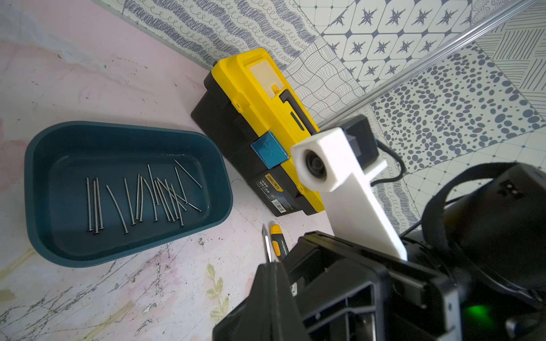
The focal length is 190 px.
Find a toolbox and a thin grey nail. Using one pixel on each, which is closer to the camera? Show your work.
Toolbox: pixel (251, 112), depth ~ 35.8 cm
Thin grey nail: pixel (107, 185), depth ~ 28.3 cm
Compare the depths: 28.3 < 35.8
Closer to the camera: thin grey nail
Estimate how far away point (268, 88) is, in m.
0.38
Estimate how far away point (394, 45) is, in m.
0.63
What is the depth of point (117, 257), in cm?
21.7
